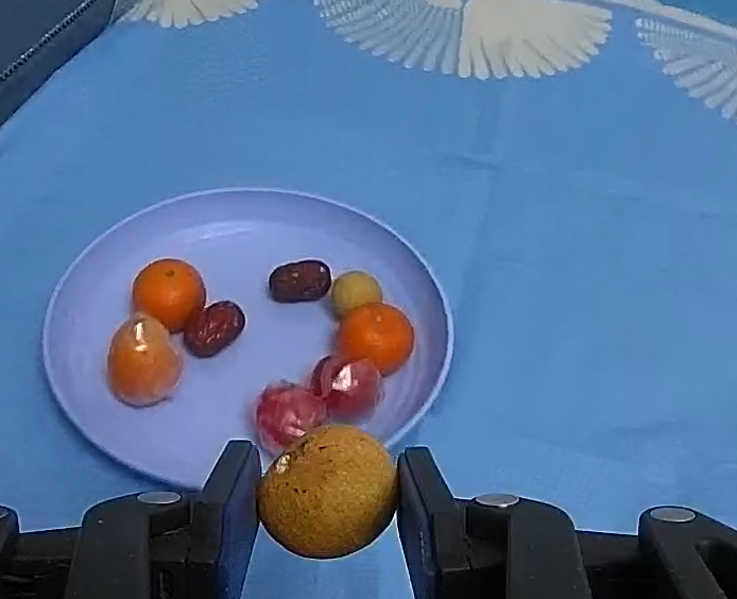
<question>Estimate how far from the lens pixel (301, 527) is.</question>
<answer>0.123m</answer>
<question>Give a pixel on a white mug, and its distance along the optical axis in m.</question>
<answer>not found</answer>
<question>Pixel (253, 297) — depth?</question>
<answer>0.428m</answer>
